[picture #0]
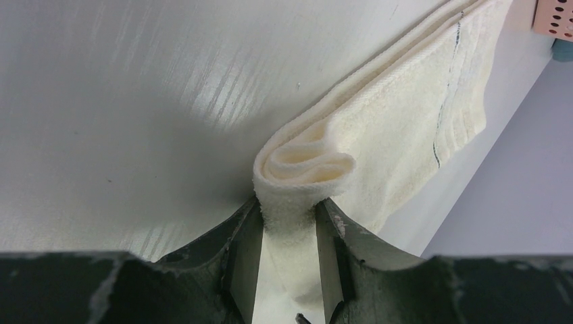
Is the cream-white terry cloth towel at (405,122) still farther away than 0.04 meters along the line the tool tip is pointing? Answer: yes
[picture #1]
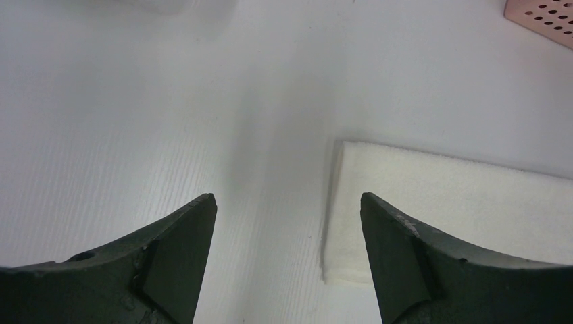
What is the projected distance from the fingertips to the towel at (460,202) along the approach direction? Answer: 0.099 meters.
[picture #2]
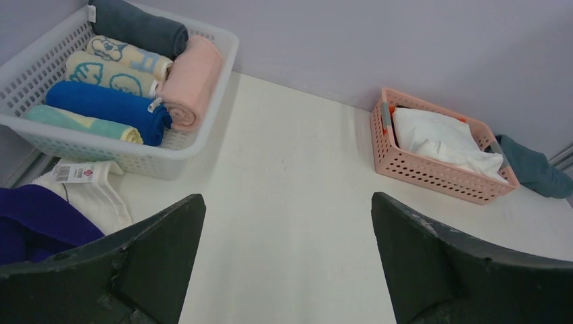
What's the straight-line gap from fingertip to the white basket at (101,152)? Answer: Around 0.324 meters to the white basket at (101,152).
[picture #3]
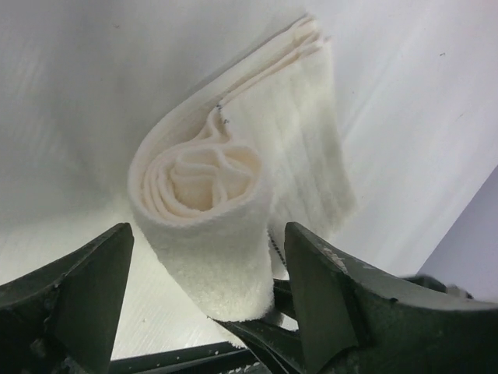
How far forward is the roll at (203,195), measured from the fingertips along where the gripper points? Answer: 0.007 meters more.
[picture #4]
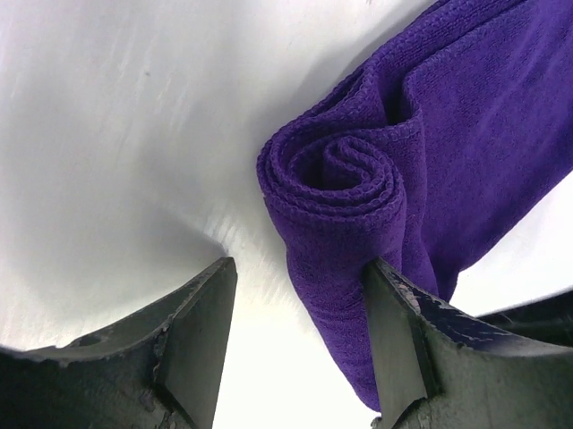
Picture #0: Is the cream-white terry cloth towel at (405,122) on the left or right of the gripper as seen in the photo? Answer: Right, that's it.
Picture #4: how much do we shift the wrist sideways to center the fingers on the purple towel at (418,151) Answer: 0.048 meters right to line up with the purple towel at (418,151).
